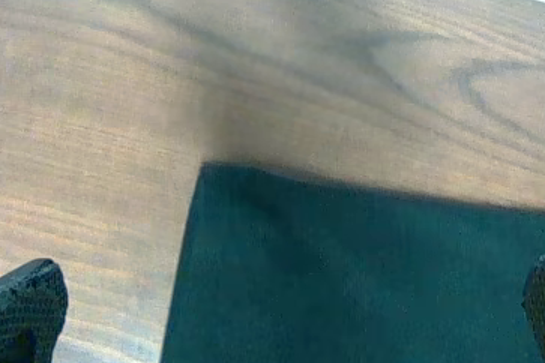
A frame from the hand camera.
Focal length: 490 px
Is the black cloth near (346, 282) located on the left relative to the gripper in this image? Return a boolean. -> False
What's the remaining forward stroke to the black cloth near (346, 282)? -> The black cloth near (346, 282): 169 mm.
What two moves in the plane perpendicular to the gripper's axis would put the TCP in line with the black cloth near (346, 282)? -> It's 32 mm to the right and 172 mm down in the gripper's frame.
